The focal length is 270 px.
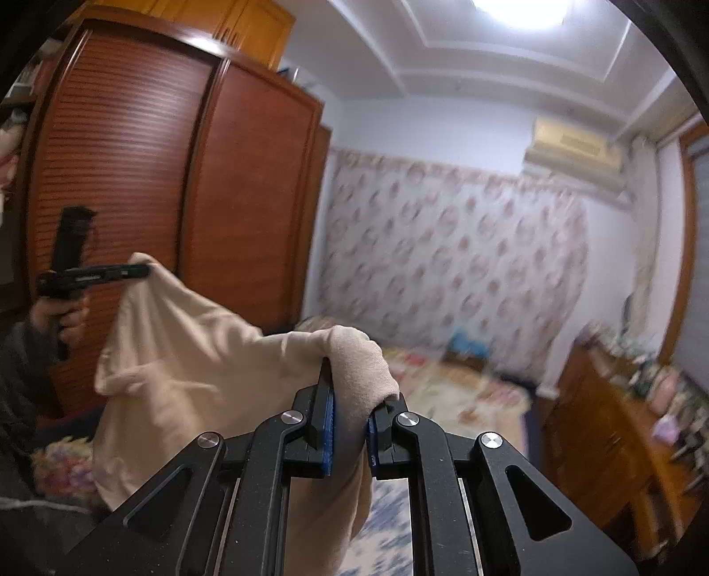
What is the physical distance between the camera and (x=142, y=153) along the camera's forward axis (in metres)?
0.677

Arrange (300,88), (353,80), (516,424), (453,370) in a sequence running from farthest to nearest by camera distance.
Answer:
(353,80), (453,370), (300,88), (516,424)

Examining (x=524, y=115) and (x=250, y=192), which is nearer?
(x=250, y=192)

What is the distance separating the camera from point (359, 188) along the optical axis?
2.326m

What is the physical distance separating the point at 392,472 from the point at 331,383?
3.9 cm

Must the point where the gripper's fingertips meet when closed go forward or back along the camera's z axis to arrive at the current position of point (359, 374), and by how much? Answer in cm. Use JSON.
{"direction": "back", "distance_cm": 3.9}

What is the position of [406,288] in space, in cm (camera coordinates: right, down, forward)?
(50.2, -4.8, 226.9)

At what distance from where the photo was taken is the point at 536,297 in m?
1.736

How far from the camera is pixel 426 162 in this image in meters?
2.016

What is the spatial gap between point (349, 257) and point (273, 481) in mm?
2451

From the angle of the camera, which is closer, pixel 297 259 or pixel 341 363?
pixel 341 363

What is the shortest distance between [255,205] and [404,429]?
1.333 metres

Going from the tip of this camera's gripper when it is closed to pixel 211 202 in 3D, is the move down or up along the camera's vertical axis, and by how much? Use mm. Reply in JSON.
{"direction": "up", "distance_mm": 419}

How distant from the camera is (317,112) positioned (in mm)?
1361

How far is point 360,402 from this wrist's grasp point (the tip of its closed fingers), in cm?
4.6

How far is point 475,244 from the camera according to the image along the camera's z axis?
195.7 centimetres

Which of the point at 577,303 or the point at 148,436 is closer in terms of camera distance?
the point at 148,436

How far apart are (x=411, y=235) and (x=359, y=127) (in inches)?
46.03

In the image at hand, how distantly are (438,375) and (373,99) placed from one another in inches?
96.40

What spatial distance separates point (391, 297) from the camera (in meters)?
2.340

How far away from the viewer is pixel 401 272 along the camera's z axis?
226.9cm

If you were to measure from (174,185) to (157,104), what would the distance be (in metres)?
0.350

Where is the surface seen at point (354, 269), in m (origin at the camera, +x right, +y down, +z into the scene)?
(0.066, -0.223, 2.466)

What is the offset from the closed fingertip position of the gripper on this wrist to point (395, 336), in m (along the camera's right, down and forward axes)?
(0.430, 0.343, 2.237)

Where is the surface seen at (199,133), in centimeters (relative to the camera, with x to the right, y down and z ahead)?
(-58.3, -63.5, 82.9)

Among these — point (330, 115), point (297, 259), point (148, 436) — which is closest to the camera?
point (148, 436)

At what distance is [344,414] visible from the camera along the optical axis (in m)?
0.085
